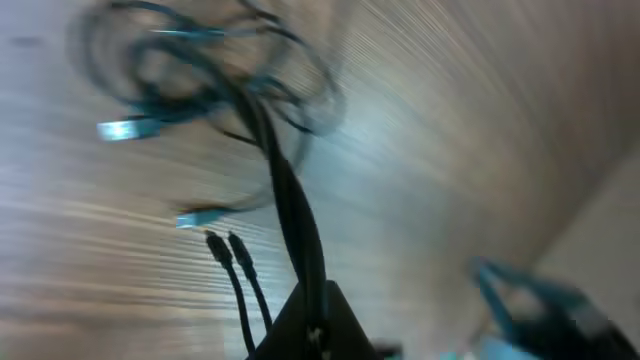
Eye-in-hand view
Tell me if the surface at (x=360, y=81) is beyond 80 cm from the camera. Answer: Nope
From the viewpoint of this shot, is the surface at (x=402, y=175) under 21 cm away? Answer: Nope
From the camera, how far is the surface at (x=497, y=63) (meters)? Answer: 0.389 m or so.
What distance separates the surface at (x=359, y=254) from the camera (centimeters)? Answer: About 44.5 cm.
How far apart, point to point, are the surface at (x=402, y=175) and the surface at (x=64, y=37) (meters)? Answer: They're about 0.343 m apart.
